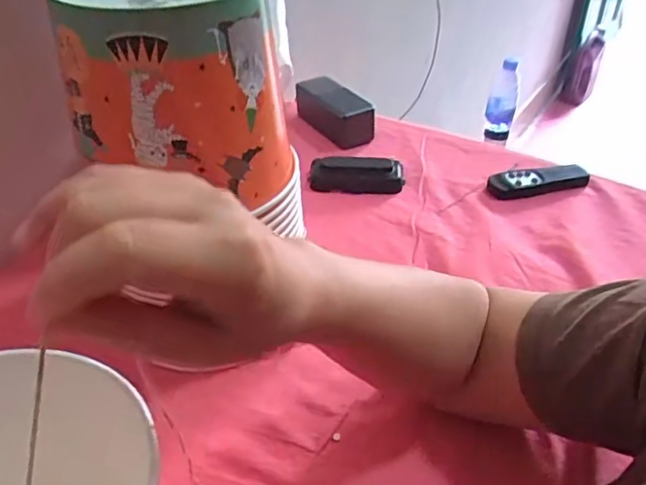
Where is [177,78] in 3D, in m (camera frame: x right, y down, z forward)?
(-0.083, -0.093, 0.320)

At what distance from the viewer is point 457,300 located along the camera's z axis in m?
0.373

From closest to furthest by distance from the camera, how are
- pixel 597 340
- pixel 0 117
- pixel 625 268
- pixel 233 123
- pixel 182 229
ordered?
pixel 182 229, pixel 597 340, pixel 233 123, pixel 625 268, pixel 0 117

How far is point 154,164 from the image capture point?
34.4 centimetres

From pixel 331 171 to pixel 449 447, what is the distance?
358 mm

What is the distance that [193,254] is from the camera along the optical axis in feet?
0.583

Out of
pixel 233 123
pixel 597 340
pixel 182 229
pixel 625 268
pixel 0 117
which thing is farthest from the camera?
pixel 0 117

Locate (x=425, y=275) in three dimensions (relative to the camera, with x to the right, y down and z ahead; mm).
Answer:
(66, 22, 366)

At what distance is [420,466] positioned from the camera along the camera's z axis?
1.230ft

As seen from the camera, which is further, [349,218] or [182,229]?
[349,218]

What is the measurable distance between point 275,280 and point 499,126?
4.406ft

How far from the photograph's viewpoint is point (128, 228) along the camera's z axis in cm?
17.0

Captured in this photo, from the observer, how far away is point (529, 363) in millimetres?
334

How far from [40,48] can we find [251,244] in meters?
0.469

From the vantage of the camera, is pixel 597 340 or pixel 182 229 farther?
pixel 597 340

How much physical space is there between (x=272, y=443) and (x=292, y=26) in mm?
831

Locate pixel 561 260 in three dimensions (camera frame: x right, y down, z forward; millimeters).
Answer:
(229, 17, 542)

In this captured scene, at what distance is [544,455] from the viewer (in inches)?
15.70

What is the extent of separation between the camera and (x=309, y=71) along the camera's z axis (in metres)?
1.252

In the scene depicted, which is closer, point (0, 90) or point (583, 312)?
point (583, 312)

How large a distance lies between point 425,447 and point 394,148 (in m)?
0.451

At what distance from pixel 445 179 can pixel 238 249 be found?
524 mm

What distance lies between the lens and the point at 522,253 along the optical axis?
54.8 centimetres
